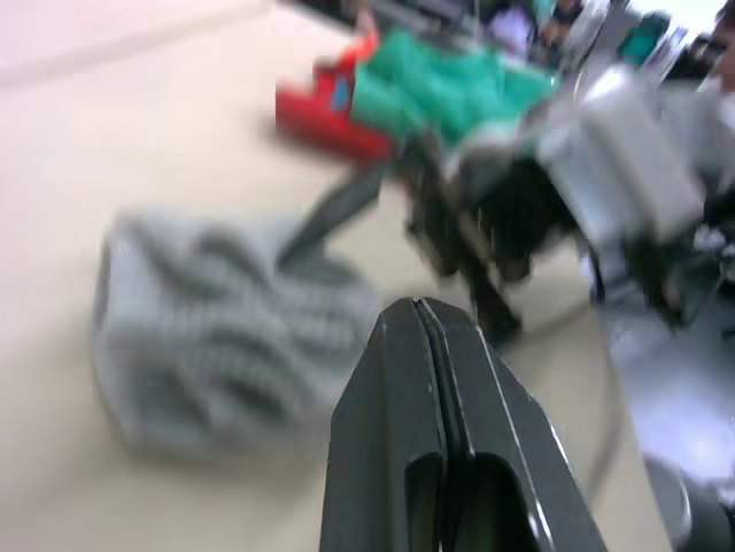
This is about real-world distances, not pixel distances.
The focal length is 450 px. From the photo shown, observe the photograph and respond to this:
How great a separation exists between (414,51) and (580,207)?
305mm

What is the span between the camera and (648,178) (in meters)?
0.13

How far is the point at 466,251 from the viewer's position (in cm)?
18.3

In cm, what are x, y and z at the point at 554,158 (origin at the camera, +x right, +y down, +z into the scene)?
(5.6, -3.4, 13.1)

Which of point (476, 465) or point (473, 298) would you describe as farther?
point (473, 298)

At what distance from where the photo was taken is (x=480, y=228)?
18.1 centimetres

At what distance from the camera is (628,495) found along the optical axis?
0.641 feet

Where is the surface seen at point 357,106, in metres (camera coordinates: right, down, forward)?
(-0.005, -0.123, 0.331)

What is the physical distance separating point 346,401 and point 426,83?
34.3 centimetres

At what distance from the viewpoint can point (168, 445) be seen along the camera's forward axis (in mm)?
136

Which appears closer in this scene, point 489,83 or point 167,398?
point 167,398

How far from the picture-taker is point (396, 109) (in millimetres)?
333

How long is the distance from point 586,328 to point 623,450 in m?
0.09

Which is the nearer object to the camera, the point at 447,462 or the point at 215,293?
the point at 447,462

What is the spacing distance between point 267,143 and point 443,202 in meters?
0.17

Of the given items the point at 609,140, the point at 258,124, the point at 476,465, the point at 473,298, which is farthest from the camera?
the point at 258,124

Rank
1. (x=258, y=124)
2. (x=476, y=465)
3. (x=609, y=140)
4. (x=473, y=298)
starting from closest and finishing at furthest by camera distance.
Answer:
(x=476, y=465) < (x=609, y=140) < (x=473, y=298) < (x=258, y=124)

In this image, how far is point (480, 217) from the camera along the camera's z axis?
18.0 centimetres

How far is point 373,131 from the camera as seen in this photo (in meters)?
0.33

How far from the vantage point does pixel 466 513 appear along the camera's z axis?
2.37 inches

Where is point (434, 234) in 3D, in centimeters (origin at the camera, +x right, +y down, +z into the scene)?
(2.9, -1.7, 18.6)

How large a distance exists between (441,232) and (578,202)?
60 millimetres

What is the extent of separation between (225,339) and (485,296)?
0.11 m
